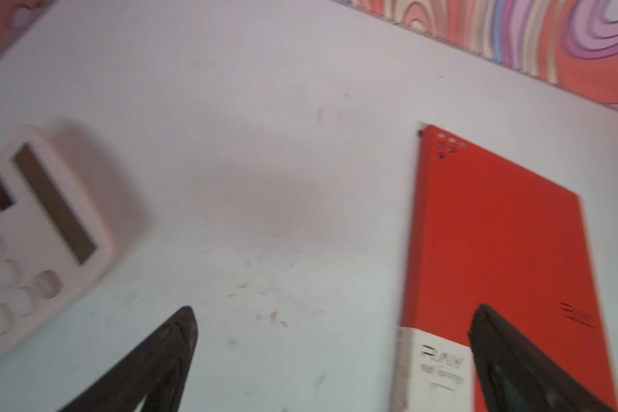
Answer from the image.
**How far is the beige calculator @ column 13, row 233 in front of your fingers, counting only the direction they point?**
9.1 cm.

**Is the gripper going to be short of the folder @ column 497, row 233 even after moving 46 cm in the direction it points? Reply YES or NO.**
NO.

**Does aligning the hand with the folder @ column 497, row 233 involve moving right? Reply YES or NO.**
YES.

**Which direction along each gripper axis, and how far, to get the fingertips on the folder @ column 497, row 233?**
19.4 cm to the right, 11.8 cm down and 18.9 cm forward.

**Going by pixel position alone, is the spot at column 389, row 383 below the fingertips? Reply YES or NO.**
YES.

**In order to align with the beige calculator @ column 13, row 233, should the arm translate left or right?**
Left.

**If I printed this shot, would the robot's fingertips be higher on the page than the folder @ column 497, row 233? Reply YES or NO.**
NO.

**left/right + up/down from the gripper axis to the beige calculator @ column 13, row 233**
21.6 cm to the left and 3.4 cm down.

